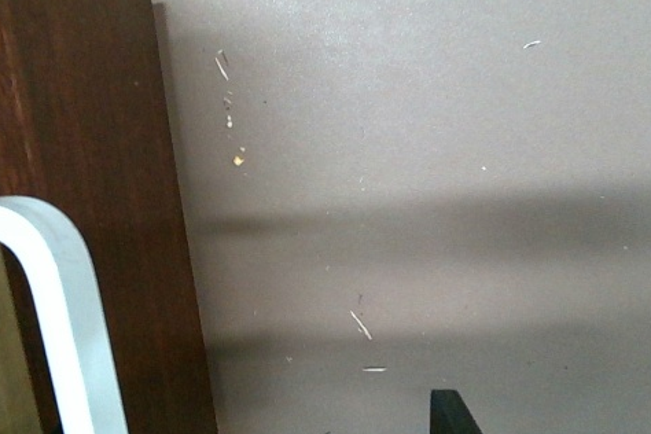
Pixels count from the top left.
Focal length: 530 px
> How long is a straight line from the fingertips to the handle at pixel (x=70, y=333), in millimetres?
74
